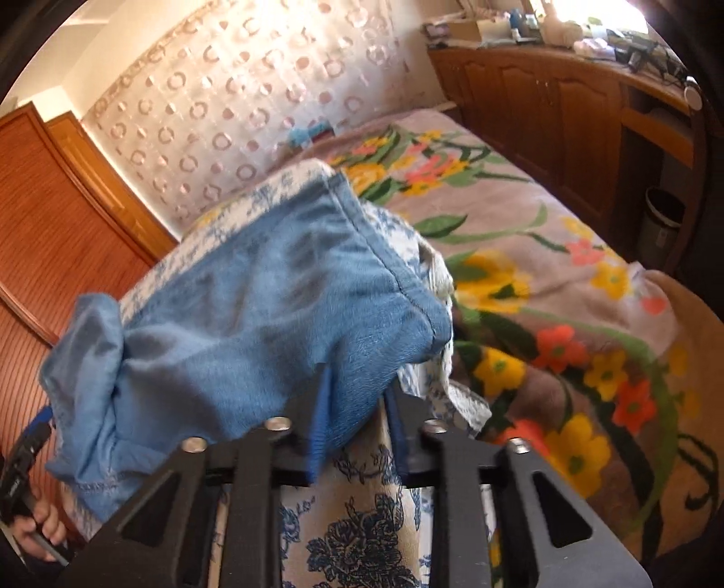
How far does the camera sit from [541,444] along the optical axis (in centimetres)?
25.8

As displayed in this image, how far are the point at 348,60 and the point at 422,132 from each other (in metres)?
1.069

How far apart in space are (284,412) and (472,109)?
6.331 feet

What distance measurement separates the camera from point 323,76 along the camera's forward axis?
1.409m

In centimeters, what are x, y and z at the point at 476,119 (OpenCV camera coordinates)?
(78.1, -115.9, 138.2)

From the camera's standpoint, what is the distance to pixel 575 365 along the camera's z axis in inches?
11.06

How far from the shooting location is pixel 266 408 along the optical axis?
0.121 m

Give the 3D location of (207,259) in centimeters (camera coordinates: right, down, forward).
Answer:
(-16.0, -4.4, 27.0)

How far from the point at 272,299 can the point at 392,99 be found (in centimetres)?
198.5

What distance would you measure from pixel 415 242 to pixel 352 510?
43.2 centimetres

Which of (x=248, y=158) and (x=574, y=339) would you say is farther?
(x=248, y=158)

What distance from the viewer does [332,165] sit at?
1.032 meters

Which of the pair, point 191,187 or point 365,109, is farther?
point 191,187

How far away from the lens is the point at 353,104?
5.161 feet

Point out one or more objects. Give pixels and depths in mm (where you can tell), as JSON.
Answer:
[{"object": "flowered blanket", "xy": [565, 280], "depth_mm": 355}, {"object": "denim leg", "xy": [253, 307], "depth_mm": 176}, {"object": "waste bin", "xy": [663, 226]}]

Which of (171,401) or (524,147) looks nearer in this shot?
(171,401)

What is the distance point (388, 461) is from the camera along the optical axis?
104 mm

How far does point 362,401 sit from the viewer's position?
0.104 m
